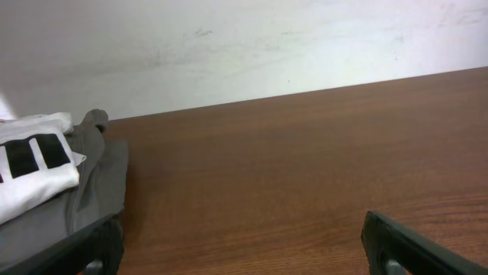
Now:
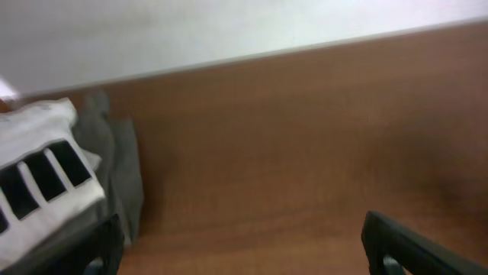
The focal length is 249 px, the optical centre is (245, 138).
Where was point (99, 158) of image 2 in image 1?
[84, 156]
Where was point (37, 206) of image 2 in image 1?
[2, 181]
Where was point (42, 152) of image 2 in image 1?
[27, 140]
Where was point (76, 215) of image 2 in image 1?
[41, 201]
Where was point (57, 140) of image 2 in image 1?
[46, 134]
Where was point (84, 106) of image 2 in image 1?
[82, 121]
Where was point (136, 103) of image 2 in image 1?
[135, 135]
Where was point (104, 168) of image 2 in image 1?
[87, 166]
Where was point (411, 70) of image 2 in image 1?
[401, 105]
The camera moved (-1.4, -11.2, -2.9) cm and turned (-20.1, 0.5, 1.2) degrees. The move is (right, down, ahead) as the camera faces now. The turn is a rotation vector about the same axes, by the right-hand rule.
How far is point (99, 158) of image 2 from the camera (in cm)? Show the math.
Match in image 1: (84, 156)
Lens distortion: small
With the camera's turn undone = (84, 156) rotated by (20.1, -0.5, -1.2) degrees = (75, 70)
Shift in y = 70 − 158 = -88 px
Pixels from centre = 70 − 138 = -68 px
Depth = (focal length × move down − pixels from centre × move ahead) ÷ shift = (249 × (-11.2) − (-68) × (-2.9)) ÷ (-88) = (-2788.8 − 197.2) ÷ (-88) = -2986 ÷ (-88) = 33.9 cm
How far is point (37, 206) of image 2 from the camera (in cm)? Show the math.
Match in image 1: (2, 181)
Lens distortion: small
With the camera's turn undone = (2, 181) rotated by (20.1, -0.5, -1.2) degrees = (-2, 98)
Shift in y = 98 − 206 = -108 px
Pixels from centre = 98 − 138 = -40 px
Depth = (focal length × move down − pixels from centre × move ahead) ÷ shift = (249 × (-11.2) − (-40) × (-2.9)) ÷ (-108) = (-2788.8 − 116) ÷ (-108) = -2904.8 ÷ (-108) = 26.9 cm
